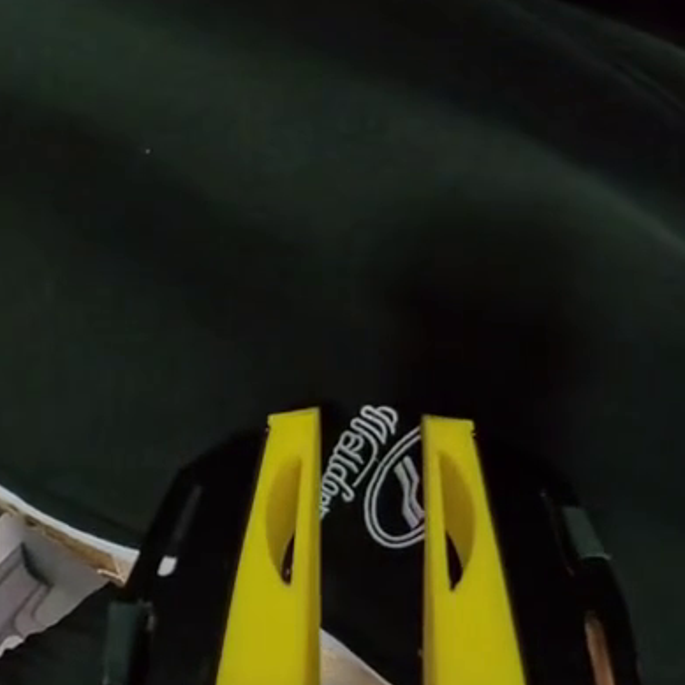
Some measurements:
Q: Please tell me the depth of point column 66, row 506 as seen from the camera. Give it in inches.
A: 6.6 inches
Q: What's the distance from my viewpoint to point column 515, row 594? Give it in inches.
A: 2.7 inches
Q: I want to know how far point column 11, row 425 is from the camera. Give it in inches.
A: 6.5 inches
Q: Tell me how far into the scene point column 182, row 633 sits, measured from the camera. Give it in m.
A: 0.064 meters
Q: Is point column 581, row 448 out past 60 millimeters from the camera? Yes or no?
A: yes
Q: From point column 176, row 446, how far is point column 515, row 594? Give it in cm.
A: 11.5 centimeters
